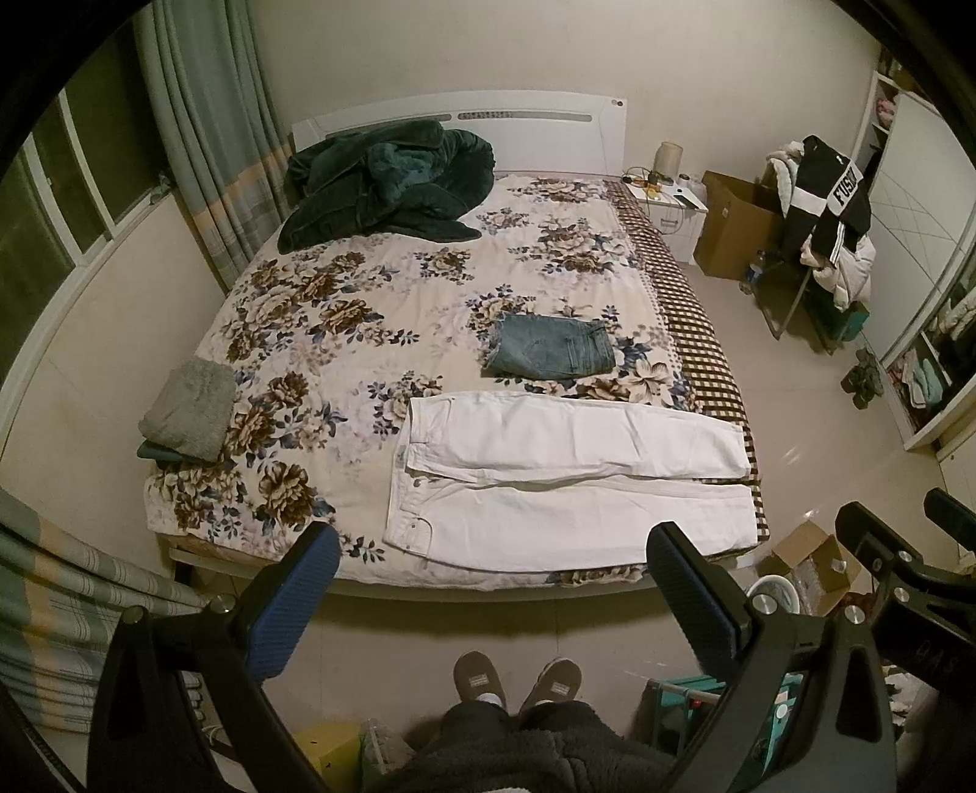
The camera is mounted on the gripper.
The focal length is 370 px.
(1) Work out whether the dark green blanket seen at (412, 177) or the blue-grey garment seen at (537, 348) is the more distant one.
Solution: dark green blanket
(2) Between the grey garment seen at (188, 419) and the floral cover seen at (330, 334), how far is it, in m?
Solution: 0.475
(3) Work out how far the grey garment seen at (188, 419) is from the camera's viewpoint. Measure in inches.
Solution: 28.2
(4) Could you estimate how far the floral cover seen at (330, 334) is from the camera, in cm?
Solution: 98.1
